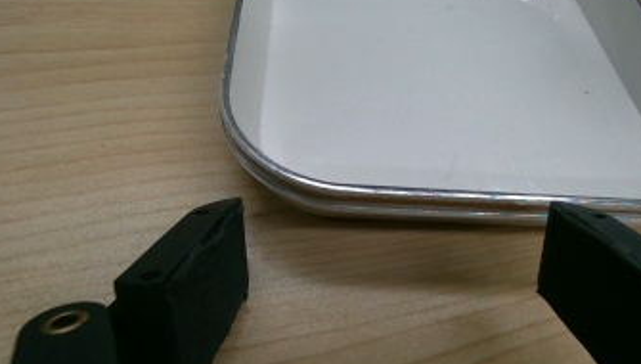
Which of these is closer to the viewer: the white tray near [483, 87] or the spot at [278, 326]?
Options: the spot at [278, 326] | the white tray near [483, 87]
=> the spot at [278, 326]
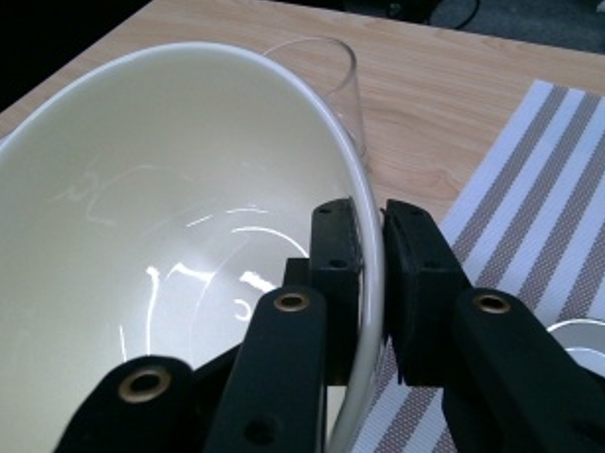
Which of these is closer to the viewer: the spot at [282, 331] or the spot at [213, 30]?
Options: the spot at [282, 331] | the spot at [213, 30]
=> the spot at [282, 331]
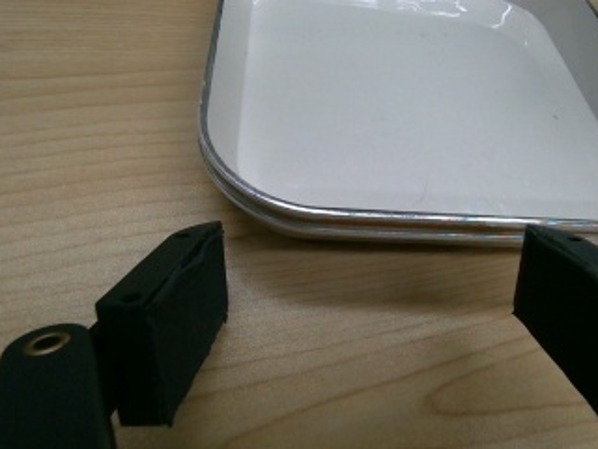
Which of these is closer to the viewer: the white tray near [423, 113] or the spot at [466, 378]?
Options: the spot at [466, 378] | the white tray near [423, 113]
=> the spot at [466, 378]
